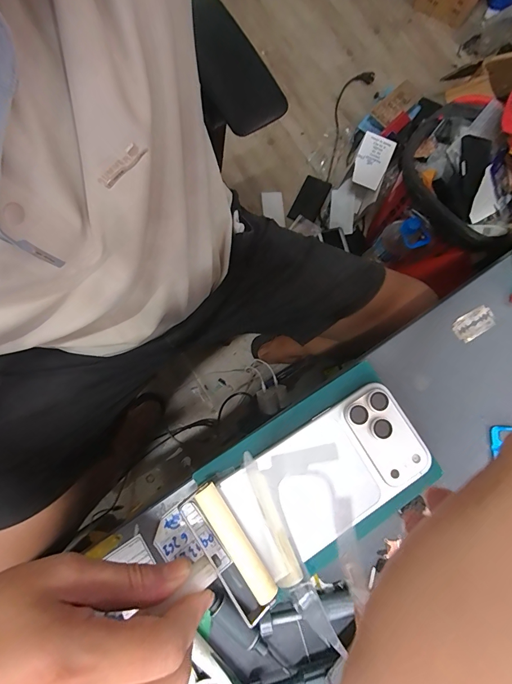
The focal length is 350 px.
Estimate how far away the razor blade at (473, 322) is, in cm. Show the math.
Edges: (454, 335), (492, 310)
Actual size parallel to the image plane ≈ 4.0 cm
Size in pixels = √((492 − 454)² + (335 − 310)²) = 45 px
Depth = focal length × actual size / size in pixels = 350 × 4.0 / 45 = 31.1 cm
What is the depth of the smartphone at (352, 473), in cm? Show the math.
Edges: (248, 539), (414, 428)
Actual size parallel to the image plane ≈ 14.8 cm
Size in pixels = √((414 − 248)² + (539 − 428)²) = 200 px
Depth = focal length × actual size / size in pixels = 350 × 14.8 / 200 = 25.9 cm
